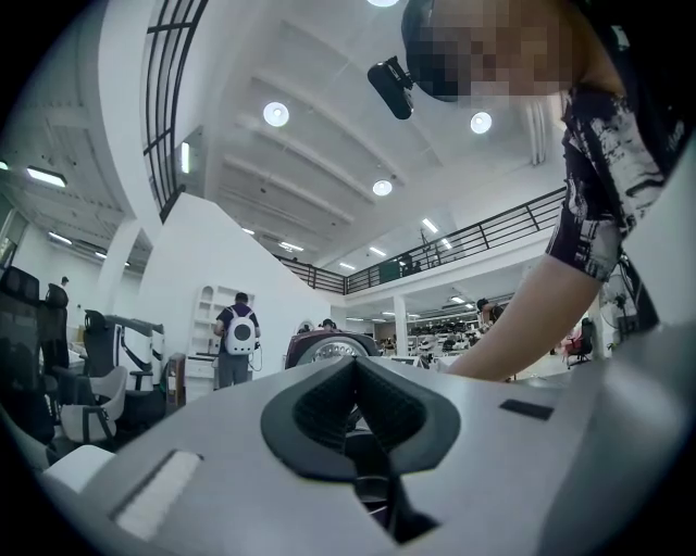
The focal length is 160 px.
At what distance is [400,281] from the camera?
4.624m

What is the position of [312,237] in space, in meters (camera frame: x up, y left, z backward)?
(1.951, 1.908, -8.047)

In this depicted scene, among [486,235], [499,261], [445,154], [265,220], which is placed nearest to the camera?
[499,261]

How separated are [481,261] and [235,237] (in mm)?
5361

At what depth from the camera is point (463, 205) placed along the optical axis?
401.0 centimetres

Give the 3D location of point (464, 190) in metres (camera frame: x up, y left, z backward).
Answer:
(2.528, -3.378, -3.960)

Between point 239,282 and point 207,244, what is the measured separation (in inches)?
38.19

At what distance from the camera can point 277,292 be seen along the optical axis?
3.340m

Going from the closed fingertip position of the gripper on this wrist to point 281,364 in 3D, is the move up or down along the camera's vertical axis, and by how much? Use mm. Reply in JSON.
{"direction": "down", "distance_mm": 1765}

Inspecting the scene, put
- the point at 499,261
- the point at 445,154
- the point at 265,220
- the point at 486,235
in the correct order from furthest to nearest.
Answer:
the point at 265,220, the point at 445,154, the point at 486,235, the point at 499,261

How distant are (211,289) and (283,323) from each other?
154.1 centimetres

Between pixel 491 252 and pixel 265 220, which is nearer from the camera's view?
pixel 491 252

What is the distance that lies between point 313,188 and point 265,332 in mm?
5111

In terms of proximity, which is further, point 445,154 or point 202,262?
point 445,154

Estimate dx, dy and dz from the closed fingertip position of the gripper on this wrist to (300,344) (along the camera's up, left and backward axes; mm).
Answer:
(-108, 124, -248)

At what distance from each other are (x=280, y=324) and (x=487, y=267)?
4.690m

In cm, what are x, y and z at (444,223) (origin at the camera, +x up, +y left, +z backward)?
(213.9, -379.1, -596.4)

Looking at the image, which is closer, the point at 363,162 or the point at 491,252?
the point at 491,252

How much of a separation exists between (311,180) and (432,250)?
468.3cm

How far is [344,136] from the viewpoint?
3.886 m

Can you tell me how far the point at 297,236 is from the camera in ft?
25.804

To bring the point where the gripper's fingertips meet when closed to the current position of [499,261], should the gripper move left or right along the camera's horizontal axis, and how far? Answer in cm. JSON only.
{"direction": "right", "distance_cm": 325.6}

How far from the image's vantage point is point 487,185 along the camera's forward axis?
3.469 m

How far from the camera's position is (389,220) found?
5.948m

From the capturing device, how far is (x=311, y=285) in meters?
5.825

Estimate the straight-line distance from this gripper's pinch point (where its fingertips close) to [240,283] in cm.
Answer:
339.6

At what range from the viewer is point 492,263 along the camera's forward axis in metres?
2.985
